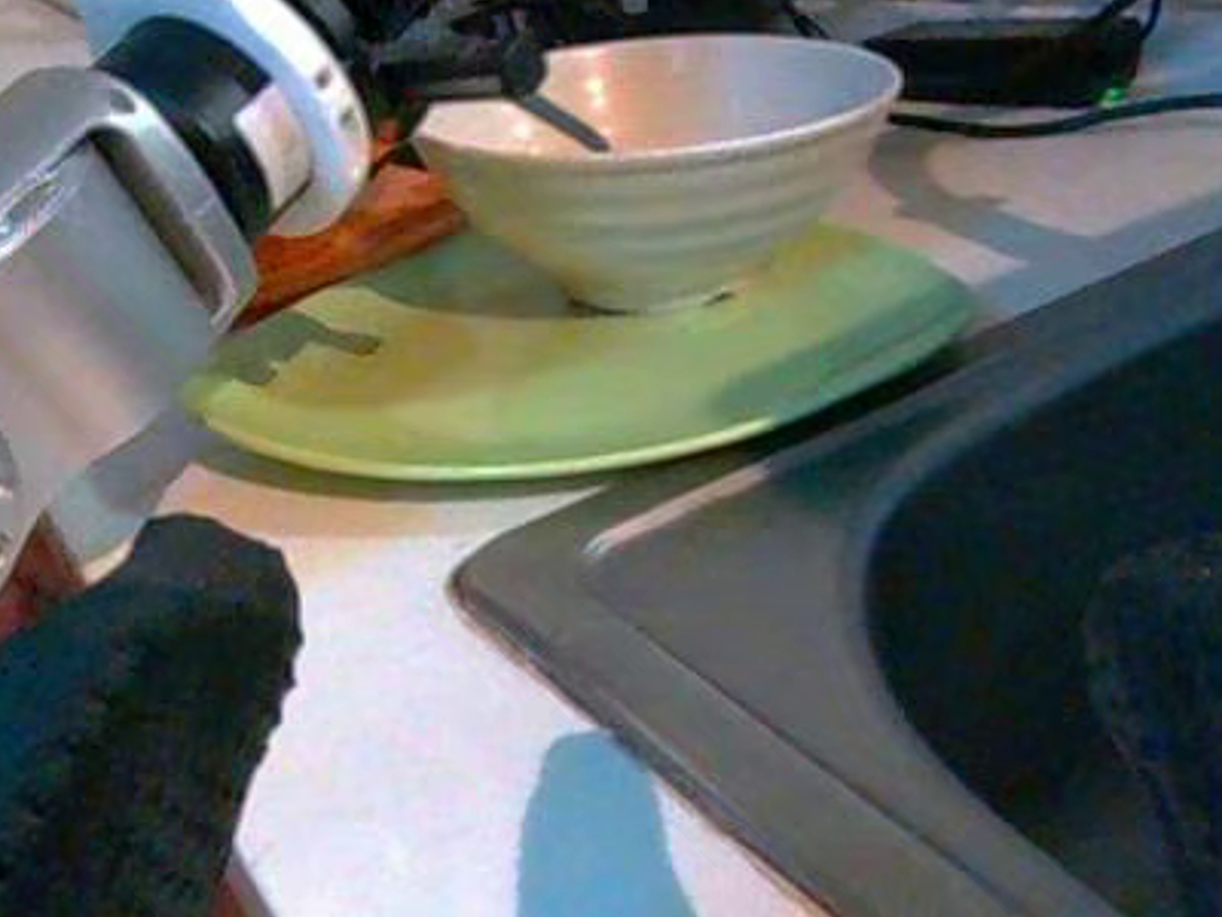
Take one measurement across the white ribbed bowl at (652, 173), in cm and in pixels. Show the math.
Real size ≈ 12.7 cm
Endpoints: (450, 187), (862, 160)
Size in pixels = √((862 − 450)² + (187 − 160)²) = 413 px
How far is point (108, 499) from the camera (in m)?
0.356
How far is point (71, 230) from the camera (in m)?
0.222
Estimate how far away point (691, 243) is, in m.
0.369
